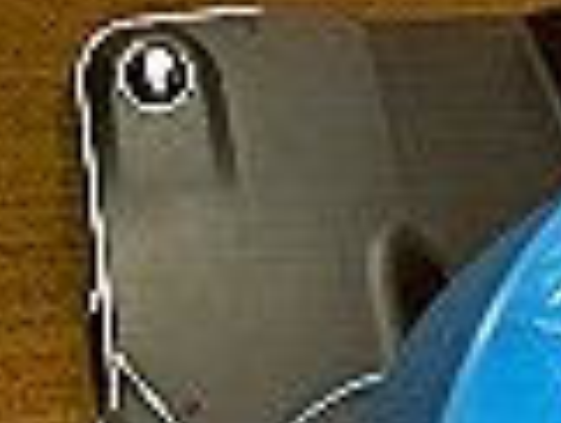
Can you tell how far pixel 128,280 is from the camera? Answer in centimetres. Approximately 41.5 cm.
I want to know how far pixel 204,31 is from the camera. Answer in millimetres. Its depth is about 491 mm.
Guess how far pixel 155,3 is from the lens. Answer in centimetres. 56.9 cm from the camera.
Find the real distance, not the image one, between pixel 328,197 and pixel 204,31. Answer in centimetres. Roughly 16.1 cm in a straight line.
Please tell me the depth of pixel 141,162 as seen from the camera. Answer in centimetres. About 44.5 cm from the camera.
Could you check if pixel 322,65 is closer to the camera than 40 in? Yes.
